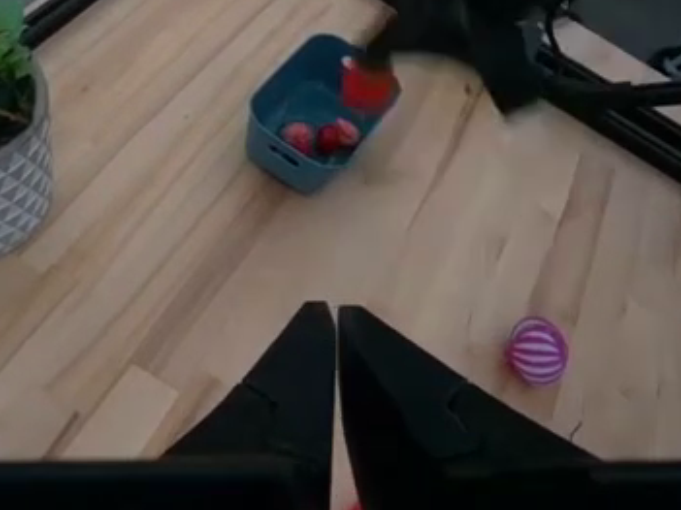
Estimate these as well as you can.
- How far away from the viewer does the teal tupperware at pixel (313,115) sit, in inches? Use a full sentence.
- Along the camera's viewing axis, the teal tupperware at pixel (313,115) is 24.9 in out.
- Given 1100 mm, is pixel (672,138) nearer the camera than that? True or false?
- true
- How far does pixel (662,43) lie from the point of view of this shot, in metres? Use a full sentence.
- Looking through the camera, pixel (662,43) is about 2.458 m away.
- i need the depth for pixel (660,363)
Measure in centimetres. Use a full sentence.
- Looking through the camera, pixel (660,363) is about 64.9 cm away.
